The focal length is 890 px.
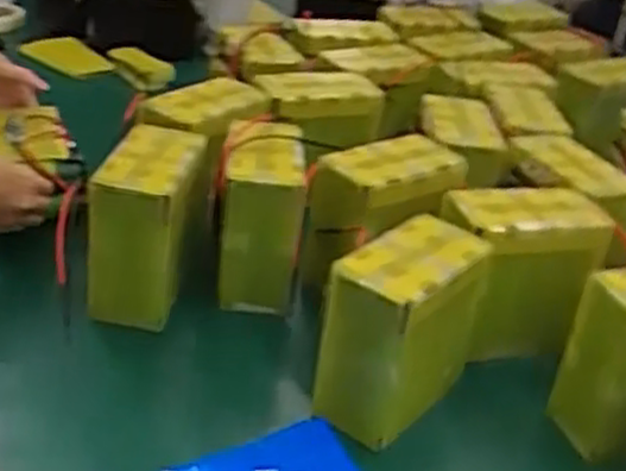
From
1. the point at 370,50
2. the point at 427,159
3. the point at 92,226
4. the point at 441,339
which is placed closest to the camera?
the point at 441,339

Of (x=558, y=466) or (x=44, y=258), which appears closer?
(x=558, y=466)

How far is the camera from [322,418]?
730 mm

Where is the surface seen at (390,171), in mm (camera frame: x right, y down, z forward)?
(75, -62, 873)

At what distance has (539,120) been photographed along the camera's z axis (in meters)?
1.115

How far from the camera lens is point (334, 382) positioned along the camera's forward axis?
0.728m

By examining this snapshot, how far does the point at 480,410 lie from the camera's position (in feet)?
2.569

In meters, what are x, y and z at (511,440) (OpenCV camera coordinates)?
(0.166, 0.172, 0.758)

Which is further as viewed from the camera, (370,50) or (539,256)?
(370,50)

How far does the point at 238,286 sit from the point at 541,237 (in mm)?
285

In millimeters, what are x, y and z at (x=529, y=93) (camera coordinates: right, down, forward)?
(266, -175, 1111)

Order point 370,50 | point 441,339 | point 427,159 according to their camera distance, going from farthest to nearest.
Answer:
1. point 370,50
2. point 427,159
3. point 441,339

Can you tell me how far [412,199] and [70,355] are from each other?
350mm

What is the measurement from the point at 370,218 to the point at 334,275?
172 mm

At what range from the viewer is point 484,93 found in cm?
115.2

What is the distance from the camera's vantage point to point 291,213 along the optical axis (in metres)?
0.825

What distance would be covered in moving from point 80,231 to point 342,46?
502mm

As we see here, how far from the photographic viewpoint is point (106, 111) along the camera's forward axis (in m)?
1.190

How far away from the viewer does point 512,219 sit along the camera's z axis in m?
0.812

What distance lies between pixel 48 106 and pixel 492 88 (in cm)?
54.8

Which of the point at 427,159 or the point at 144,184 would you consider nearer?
the point at 144,184

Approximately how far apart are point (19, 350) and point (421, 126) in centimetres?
49.2

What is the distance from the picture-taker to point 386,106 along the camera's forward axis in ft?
3.617
